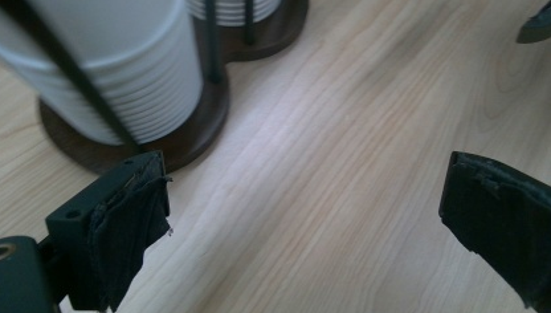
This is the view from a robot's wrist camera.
Query: Estimate the camera's range to the spot at pixel (360, 163).
[A] 18.1 cm
[B] 60.8 cm
[C] 111.6 cm
[D] 33.1 cm
Result: [A] 18.1 cm
Query: Which is closer to the camera if you compare the spot at pixel (466, 275) and the spot at pixel (380, 16)?
[A] the spot at pixel (466, 275)
[B] the spot at pixel (380, 16)
Result: [A] the spot at pixel (466, 275)
Query: How far away does the spot at pixel (313, 300) sit from the point where this was shot?
[A] 49.7 cm
[B] 27.1 cm
[C] 91.2 cm
[D] 14.8 cm
Result: [D] 14.8 cm
Query: What depth does the camera see the spot at pixel (54, 162) at?
[A] 15.8 cm
[B] 7.1 cm
[C] 10.6 cm
Result: [A] 15.8 cm
Query: In the actual world, the spot at pixel (416, 29) is how far from the spot at pixel (466, 275)?
[A] 103.9 cm
[B] 58.3 cm
[C] 18.4 cm
[D] 32.7 cm
Result: [C] 18.4 cm
